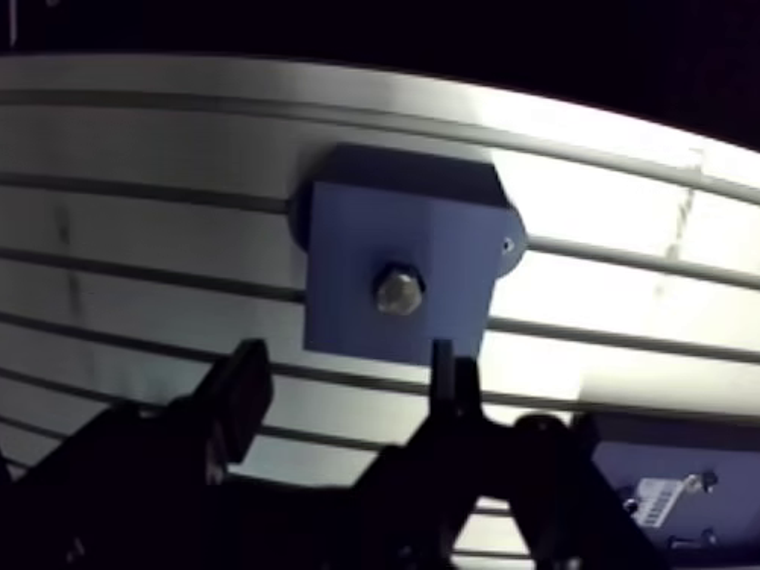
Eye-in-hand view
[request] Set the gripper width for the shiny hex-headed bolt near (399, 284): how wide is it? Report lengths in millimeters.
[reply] 18 millimeters
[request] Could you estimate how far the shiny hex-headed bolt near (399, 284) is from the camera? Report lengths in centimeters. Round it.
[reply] 22 centimeters
